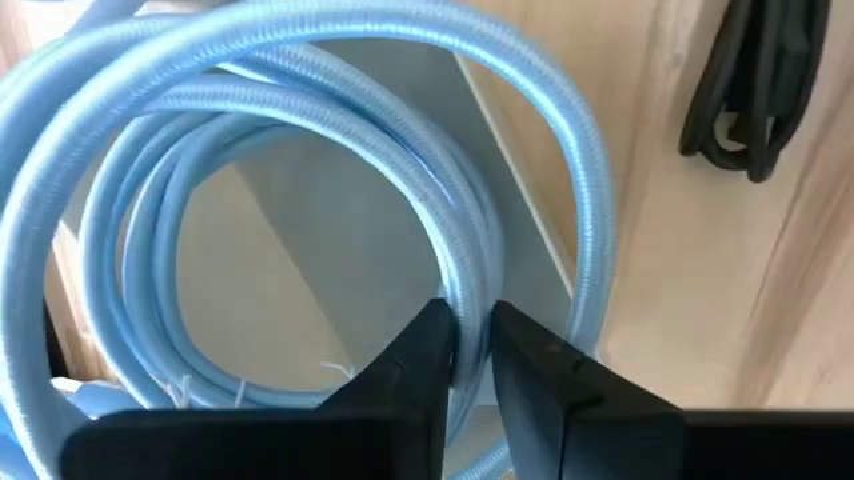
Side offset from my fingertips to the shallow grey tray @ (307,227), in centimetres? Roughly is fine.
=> 6 centimetres left or so.
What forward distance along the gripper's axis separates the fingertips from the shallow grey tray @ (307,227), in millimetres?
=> 76 millimetres in the pointing direction.
